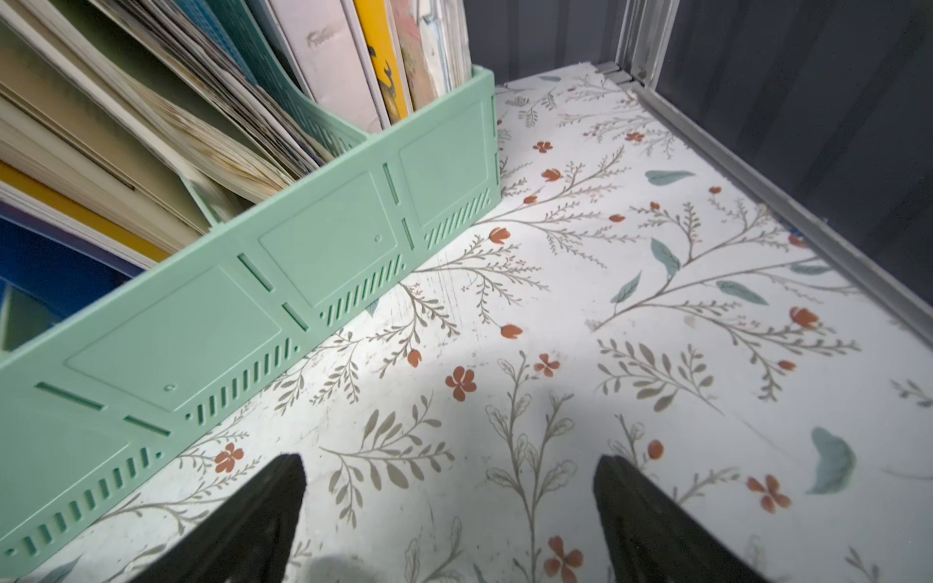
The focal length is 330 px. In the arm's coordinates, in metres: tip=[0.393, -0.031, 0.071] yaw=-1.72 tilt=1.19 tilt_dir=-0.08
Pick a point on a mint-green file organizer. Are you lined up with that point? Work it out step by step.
Mint-green file organizer: at (124, 383)
Where the gripper would land if lowered vertically: (476, 511)
Error right in the picture: about -0.149 m
Error up in the picture: about 0.039 m
Picture right, in the arm's axes = (cos(yaw), sin(yaw)) = (cos(-1.72), sin(-1.72)) = (-0.149, -0.989)
Picture up, in the arm's axes = (-sin(yaw), cos(yaw)) = (0.989, -0.149)
Move = error right * picture right + error up * picture up = -0.149 * (-0.149, -0.989) + 0.039 * (0.989, -0.149) = (0.061, 0.142) m
New position = tip + move = (0.393, -0.031) + (0.061, 0.142) = (0.454, 0.111) m
Distance to move = sqrt(0.061^2 + 0.142^2) = 0.155 m
Lined up (within 0.02 m)? 0.155 >= 0.02, so no
